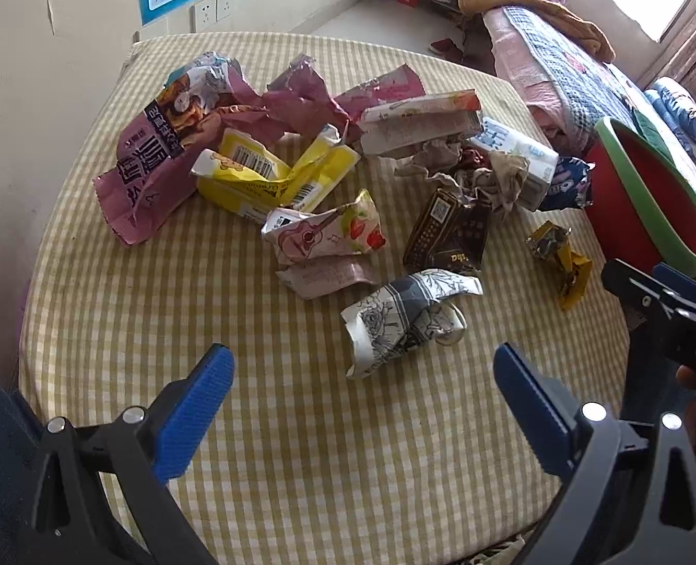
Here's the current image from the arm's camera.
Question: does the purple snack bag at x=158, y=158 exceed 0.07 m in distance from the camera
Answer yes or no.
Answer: Yes

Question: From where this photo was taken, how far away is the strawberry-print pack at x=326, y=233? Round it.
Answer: ~0.17 m

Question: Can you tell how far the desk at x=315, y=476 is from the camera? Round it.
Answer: ~0.16 m

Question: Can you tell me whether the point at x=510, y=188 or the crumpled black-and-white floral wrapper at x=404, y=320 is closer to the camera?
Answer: The crumpled black-and-white floral wrapper at x=404, y=320

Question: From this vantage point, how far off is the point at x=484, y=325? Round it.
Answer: ~0.22 m

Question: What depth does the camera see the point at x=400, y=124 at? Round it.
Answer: ~0.21 m

